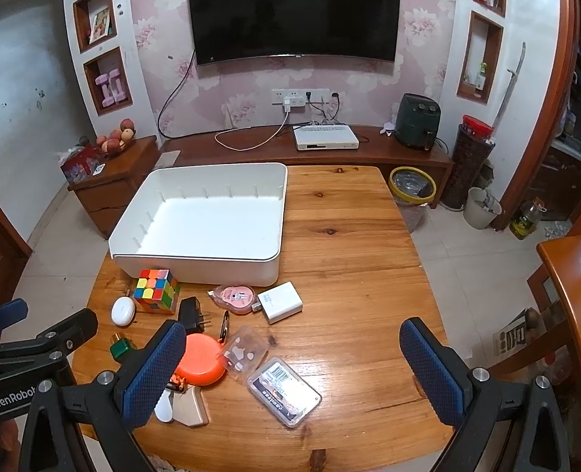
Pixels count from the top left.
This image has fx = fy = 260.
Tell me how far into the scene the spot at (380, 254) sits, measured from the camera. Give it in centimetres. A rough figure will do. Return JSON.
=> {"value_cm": 45}
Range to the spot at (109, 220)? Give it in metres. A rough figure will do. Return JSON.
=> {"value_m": 1.26}
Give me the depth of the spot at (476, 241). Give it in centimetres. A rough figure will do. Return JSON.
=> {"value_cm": 130}
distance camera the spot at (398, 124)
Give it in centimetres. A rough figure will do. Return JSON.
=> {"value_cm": 129}
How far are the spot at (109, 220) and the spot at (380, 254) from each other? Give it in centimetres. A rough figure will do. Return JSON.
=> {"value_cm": 150}
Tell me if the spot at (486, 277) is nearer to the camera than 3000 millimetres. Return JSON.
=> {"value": true}
